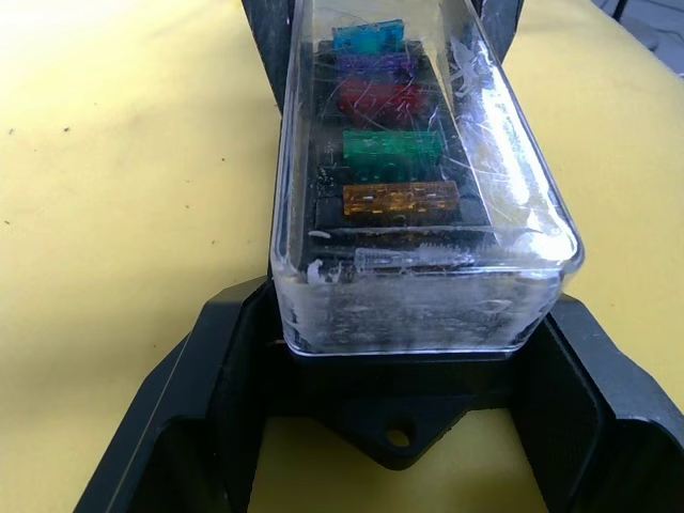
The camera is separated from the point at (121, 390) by 9 centimeters.
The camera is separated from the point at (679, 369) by 9 centimeters.
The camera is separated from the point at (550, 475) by 7 centimeters.
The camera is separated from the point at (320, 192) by 7 centimeters.
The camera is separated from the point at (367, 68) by 9 centimeters.
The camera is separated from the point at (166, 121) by 15 centimeters.
